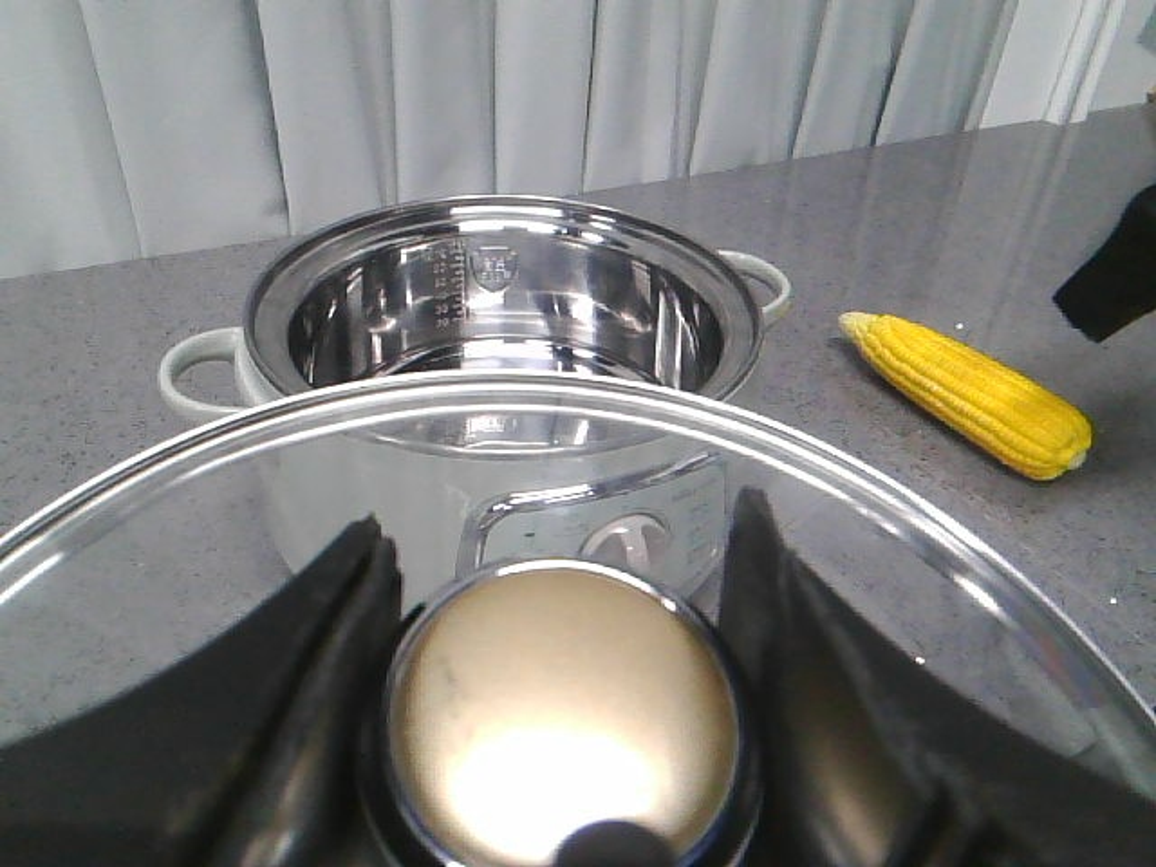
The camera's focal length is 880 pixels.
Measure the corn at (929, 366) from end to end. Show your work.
Physical size ≈ 18.2 cm
Edge pixels: (844, 314), (1082, 461)
Size in pixels = √((1082 − 844)² + (461 − 314)²) = 280 px
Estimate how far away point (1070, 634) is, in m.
0.155
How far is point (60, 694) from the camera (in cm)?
38.4
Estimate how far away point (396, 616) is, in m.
0.109
